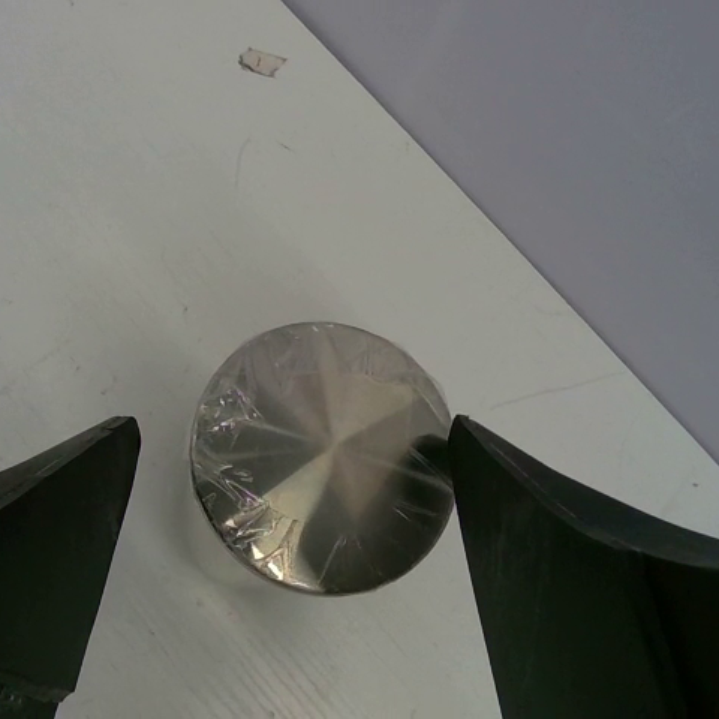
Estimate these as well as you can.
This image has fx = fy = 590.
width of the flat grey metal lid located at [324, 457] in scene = 6 cm
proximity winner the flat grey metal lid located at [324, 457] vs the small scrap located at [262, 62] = the flat grey metal lid
